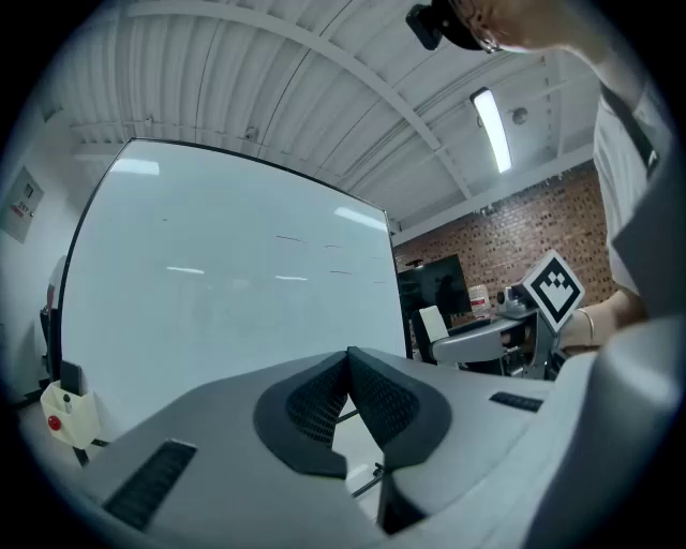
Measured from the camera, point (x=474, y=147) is 1.22 meters away.
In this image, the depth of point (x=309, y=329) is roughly 0.43 meters.
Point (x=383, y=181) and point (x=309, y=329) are 2.06 meters apart.
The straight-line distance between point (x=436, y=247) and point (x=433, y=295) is 1.02 meters.
